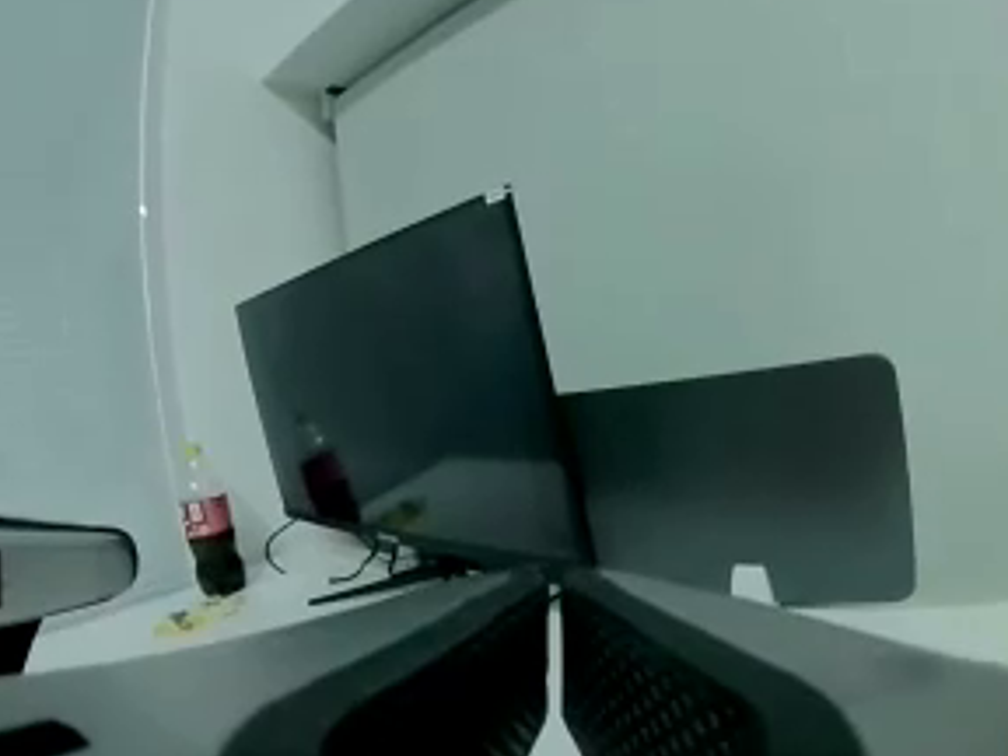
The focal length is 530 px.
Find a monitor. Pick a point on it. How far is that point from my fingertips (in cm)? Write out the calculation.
Where the fingertips would meet: pixel (521, 570), depth: about 10.7 cm
Monitor: pixel (404, 393), depth: about 57.7 cm
Forward = object depth - fingertip depth = 57.7 - 10.7 = 47.0 cm
Right of the fingertips: about -16.1 cm
Down from the fingertips: about 2.8 cm
Straight-line distance = sqrt(forward^2 + right^2 + down^2) = sqrt(47.0^2 + (-16.1)^2 + 2.8^2) = 49.8 cm
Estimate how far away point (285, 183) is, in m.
1.133
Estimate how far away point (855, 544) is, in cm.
43.1
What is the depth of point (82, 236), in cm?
78.7
